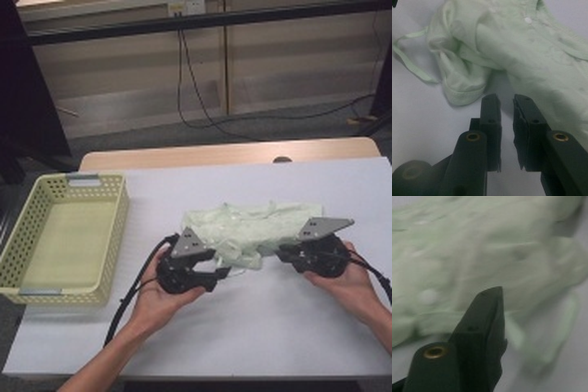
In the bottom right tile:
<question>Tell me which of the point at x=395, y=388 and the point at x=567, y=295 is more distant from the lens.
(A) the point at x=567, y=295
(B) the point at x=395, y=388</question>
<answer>(A) the point at x=567, y=295</answer>
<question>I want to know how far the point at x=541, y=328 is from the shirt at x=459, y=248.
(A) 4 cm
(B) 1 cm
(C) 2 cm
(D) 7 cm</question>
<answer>(D) 7 cm</answer>
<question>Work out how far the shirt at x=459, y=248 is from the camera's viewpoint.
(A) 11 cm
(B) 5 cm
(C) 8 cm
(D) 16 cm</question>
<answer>(D) 16 cm</answer>
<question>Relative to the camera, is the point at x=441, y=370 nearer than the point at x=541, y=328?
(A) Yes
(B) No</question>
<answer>(A) Yes</answer>
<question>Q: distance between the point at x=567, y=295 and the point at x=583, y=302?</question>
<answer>1 cm</answer>
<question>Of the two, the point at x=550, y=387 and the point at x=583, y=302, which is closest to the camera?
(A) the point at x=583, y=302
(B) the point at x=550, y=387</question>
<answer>(B) the point at x=550, y=387</answer>
